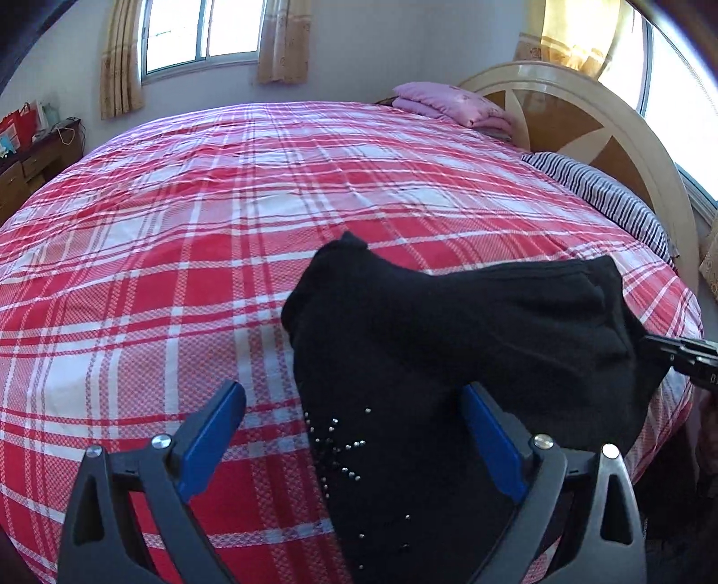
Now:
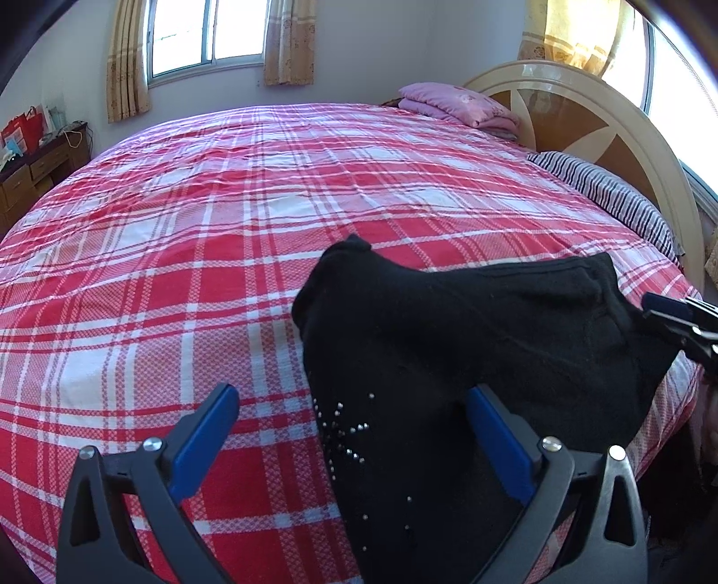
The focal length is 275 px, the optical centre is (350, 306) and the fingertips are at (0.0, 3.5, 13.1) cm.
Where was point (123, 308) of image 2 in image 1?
[107, 311]
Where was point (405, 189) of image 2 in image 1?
[399, 188]
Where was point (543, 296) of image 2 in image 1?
[543, 302]
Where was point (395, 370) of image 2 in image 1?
[391, 383]
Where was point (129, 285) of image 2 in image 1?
[113, 287]
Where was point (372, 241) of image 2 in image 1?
[366, 240]
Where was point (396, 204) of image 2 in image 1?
[390, 203]
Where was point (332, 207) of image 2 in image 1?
[324, 206]
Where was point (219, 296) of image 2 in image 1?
[205, 299]
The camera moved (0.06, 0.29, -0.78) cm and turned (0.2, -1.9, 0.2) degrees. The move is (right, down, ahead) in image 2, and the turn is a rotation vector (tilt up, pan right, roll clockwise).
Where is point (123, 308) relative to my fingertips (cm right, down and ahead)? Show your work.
Match in image 1: (107, 311)
Lens distortion: too large to triangulate
Estimated depth: about 14.1 cm
Right of the camera: about -15.6 cm
Down from the camera: about 0.1 cm
From the fingertips = (right, down, depth) - fingertips = (-15.6, 0.1, 14.1) - (0.0, 3.5, 13.1) = (-15.6, -3.4, 1.0) cm
Between the fingers? no
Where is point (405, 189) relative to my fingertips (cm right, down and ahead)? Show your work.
Match in image 1: (399, 188)
Lens distortion: small
Without the rotation = (399, 188) rotated by (-0.2, 1.9, -0.2) degrees = (408, 188)
Disparity in x = 408 - 405 = 3 px, too small to triangulate
Estimated depth: about 30.3 cm
Right of the camera: about 6.5 cm
Down from the camera: about -13.9 cm
From the fingertips = (right, down, depth) - fingertips = (6.5, -13.9, 30.3) - (0.0, 3.5, 13.1) = (6.5, -17.4, 17.2) cm
Between the fingers? no
